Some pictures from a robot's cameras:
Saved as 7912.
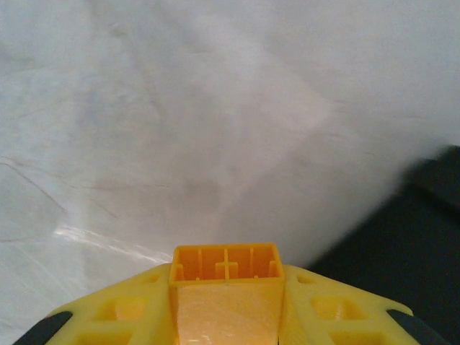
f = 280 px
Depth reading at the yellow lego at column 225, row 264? about 8.4cm
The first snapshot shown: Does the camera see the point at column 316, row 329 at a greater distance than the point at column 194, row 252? nope
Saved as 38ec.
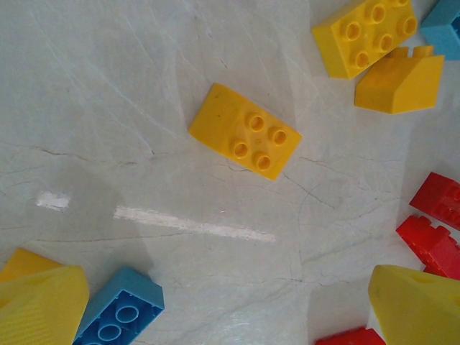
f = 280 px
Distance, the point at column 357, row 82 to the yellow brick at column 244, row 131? about 8.9cm
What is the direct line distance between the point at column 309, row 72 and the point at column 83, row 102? about 12.7cm
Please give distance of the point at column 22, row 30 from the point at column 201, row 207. about 12.6cm
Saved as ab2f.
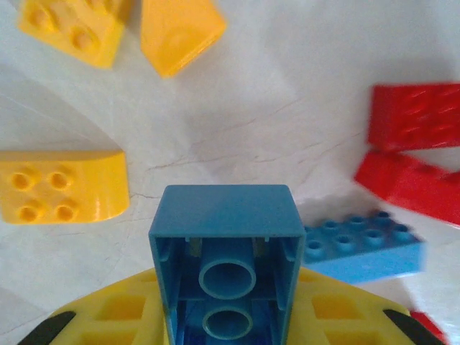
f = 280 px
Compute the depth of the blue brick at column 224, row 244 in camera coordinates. about 6.6cm
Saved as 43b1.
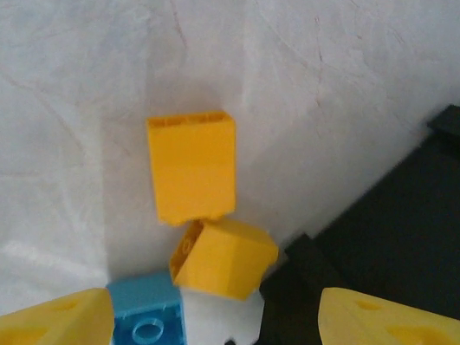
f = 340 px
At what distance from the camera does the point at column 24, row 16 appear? about 10.3cm
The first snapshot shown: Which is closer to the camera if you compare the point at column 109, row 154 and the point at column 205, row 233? the point at column 109, row 154
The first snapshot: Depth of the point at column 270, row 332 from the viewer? about 8.1cm
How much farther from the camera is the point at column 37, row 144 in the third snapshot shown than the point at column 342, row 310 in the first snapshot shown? 6.9cm
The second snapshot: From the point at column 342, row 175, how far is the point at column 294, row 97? about 7.1cm
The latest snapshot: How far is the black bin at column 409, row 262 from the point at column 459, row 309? about 2.4cm
